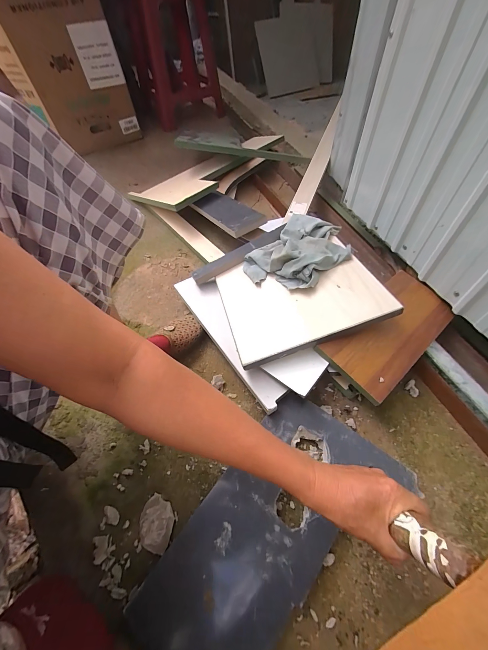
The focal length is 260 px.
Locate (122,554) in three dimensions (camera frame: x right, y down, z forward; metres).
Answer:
(-0.170, 0.321, 0.370)

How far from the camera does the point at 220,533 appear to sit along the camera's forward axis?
0.363 m

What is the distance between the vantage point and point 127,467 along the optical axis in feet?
1.428

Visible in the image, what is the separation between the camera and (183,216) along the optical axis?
817mm

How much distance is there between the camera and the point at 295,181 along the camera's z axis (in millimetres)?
957

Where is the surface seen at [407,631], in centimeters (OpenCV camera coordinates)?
(10.6, 20.0, 17.2)

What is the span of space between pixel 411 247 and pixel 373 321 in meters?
0.230

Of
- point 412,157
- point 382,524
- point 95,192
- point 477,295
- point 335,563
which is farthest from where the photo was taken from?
point 412,157

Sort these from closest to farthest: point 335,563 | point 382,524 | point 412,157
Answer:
point 382,524, point 335,563, point 412,157

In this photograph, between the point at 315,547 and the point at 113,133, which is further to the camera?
the point at 113,133

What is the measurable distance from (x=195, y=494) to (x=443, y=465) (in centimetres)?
39.4

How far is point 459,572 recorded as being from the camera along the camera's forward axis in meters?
0.184

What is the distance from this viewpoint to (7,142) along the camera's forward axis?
227 mm

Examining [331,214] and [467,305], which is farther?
[331,214]

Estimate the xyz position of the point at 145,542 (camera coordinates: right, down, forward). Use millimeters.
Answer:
(-139, 309, 374)

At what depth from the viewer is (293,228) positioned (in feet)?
1.929

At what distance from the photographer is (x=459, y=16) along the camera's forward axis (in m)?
0.383

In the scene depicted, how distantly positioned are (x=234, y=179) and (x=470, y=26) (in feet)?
2.114

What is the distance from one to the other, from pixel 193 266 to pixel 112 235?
358mm

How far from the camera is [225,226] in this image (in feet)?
2.154

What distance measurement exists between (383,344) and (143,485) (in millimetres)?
463

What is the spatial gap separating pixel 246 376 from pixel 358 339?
20.8cm

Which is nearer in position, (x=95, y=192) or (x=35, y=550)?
(x=95, y=192)
